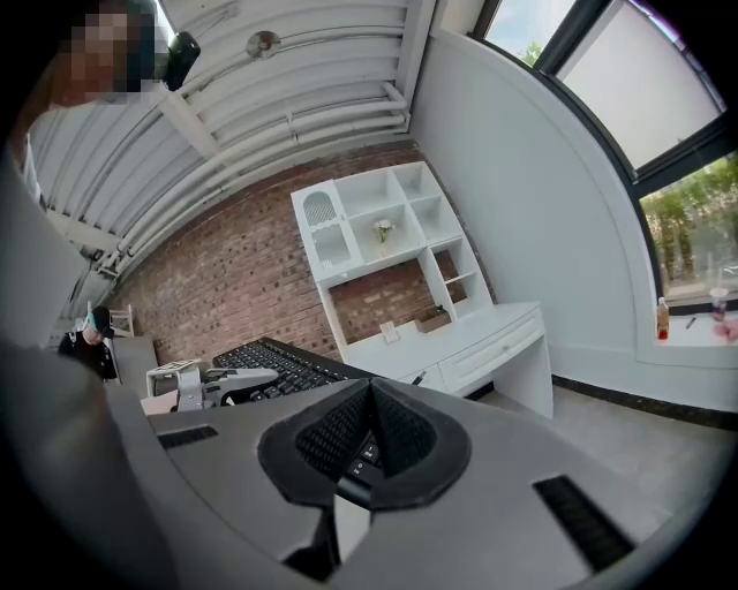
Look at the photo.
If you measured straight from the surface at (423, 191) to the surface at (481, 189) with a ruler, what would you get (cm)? roughly 44.8 centimetres
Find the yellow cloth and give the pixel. I don't see the yellow cloth anywhere in the frame.
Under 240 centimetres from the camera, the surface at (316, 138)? yep
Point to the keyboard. (277, 360)
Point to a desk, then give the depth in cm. (460, 334), 77.7 centimetres
